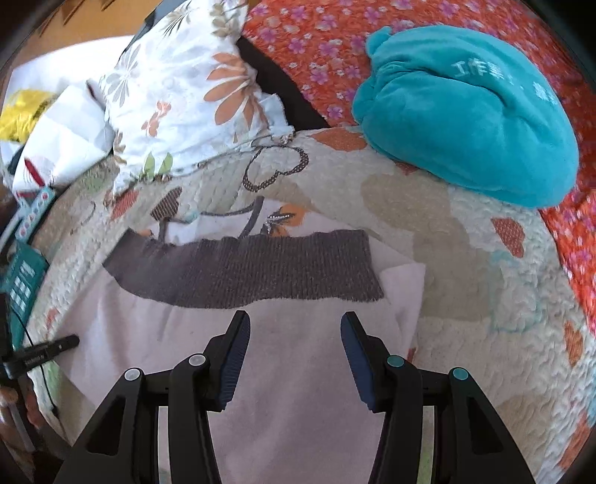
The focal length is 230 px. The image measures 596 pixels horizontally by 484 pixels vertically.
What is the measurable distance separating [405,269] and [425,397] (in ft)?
0.432

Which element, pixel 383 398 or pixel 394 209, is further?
pixel 394 209

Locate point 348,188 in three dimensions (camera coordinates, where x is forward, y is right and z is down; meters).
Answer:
(0.261, 0.065, -0.082)

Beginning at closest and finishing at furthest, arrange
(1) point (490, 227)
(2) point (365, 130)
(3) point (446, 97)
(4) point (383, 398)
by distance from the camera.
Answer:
(4) point (383, 398)
(3) point (446, 97)
(1) point (490, 227)
(2) point (365, 130)

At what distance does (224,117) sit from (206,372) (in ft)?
1.240

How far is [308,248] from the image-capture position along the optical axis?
8.14 inches

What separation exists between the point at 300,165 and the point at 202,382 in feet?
0.961

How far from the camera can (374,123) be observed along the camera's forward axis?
251mm

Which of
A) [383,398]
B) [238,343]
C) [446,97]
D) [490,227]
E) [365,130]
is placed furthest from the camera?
[365,130]

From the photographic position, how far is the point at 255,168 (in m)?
0.323

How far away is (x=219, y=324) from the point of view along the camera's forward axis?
7.01 inches

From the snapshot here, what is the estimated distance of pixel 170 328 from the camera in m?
0.183

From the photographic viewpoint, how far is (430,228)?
0.690 feet

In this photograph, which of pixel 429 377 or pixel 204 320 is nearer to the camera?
pixel 429 377

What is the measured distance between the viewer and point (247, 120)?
0.332m

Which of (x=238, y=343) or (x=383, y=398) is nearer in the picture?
(x=383, y=398)

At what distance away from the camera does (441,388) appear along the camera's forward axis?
0.061m

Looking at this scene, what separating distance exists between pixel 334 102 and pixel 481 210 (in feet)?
1.055

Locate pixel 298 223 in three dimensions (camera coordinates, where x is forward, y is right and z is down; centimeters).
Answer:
(23.4, 0.4, -3.4)

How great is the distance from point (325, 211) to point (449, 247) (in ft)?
0.460

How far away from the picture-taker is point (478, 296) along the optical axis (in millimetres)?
163

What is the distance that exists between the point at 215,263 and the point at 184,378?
163 mm

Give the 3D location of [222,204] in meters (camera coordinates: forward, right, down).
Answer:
(0.294, -0.098, -0.070)
